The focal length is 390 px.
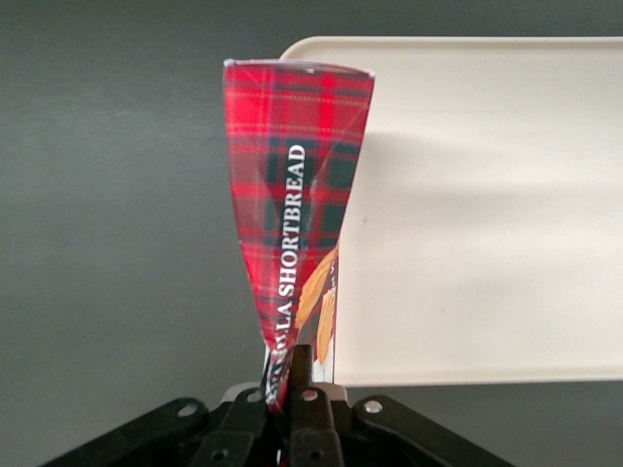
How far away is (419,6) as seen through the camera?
272mm

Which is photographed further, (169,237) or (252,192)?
(169,237)

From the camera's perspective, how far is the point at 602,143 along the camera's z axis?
291 mm

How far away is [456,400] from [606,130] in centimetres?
24.7

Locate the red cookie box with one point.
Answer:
[295,202]

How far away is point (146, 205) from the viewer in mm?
299

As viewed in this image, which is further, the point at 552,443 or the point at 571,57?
the point at 552,443

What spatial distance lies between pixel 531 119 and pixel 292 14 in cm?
19.0

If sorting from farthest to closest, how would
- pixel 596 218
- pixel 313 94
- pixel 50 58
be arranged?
pixel 596 218, pixel 50 58, pixel 313 94

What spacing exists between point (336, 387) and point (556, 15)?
301mm

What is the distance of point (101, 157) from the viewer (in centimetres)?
29.2

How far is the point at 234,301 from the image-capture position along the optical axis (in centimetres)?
31.6

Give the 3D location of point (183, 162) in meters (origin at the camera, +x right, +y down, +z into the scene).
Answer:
(-0.095, -0.053, 0.293)

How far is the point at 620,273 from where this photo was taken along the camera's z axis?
312 mm

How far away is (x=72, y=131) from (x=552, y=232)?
37.4cm

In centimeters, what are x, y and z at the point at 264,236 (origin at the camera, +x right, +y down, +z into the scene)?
(-1.3, 0.1, 10.7)

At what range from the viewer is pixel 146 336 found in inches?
12.67

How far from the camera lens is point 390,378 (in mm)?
328
